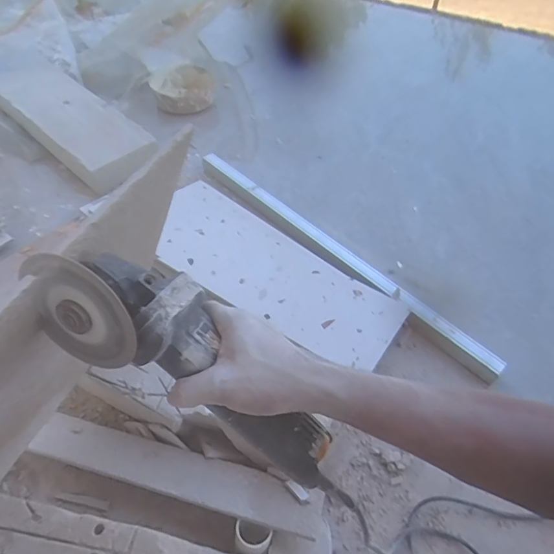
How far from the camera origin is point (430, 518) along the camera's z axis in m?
0.598

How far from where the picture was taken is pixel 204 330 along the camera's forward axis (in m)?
0.350

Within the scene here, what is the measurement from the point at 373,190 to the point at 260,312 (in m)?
0.482

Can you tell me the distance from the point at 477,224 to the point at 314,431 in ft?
2.749

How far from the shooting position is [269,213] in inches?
39.64

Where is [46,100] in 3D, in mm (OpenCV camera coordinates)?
(-653, -499, 1193)

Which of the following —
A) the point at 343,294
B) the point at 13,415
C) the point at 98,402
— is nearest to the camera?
the point at 13,415

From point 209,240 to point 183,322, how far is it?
1.881ft

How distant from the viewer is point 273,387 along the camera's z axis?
1.037ft

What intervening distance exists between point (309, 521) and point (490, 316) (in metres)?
0.532

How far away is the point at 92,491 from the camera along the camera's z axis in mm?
618

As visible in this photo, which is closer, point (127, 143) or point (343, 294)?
point (343, 294)

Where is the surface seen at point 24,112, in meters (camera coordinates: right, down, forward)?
(-0.693, -0.451, 1.159)

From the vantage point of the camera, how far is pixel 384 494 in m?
0.618

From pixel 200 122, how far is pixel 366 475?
111.1 centimetres

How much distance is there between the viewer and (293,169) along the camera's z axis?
3.647 feet

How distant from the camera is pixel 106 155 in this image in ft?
3.459

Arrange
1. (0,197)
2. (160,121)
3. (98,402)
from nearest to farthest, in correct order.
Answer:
(98,402)
(0,197)
(160,121)

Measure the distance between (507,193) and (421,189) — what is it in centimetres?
20.9

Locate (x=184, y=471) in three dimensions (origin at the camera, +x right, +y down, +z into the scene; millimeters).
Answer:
(-130, 274, 594)

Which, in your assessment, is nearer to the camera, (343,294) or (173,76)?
(343,294)

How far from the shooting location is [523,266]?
90.2 cm
